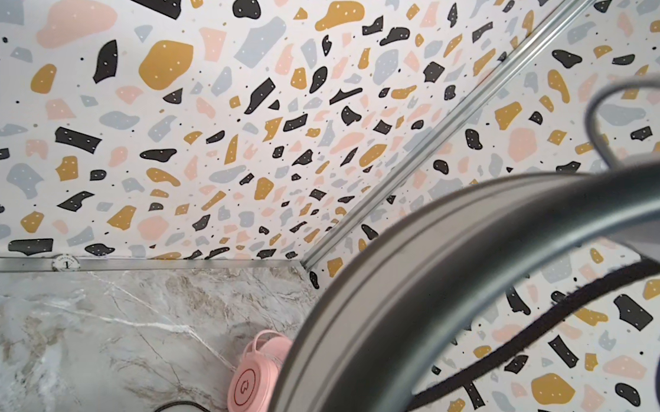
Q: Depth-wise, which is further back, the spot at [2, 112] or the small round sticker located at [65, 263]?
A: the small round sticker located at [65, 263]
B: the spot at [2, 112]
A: A
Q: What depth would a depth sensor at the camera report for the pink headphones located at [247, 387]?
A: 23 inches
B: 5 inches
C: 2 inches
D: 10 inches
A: A
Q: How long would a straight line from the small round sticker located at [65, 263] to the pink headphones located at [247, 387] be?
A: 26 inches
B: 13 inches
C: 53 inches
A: B
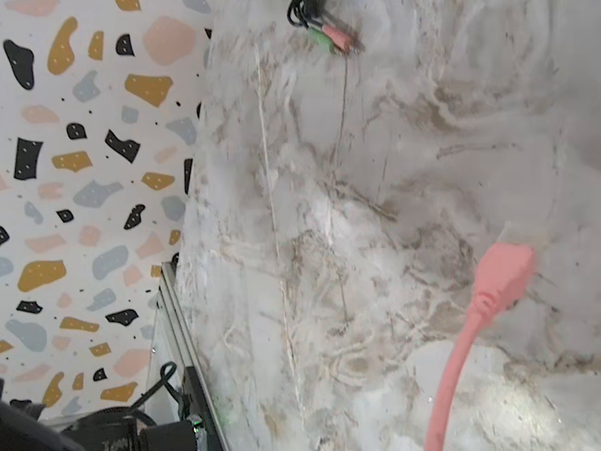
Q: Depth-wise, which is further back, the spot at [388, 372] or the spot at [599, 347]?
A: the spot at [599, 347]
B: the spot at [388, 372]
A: B
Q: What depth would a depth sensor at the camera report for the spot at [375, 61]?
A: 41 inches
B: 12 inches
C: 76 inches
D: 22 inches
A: B
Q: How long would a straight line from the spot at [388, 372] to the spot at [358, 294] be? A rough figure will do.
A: 2 inches
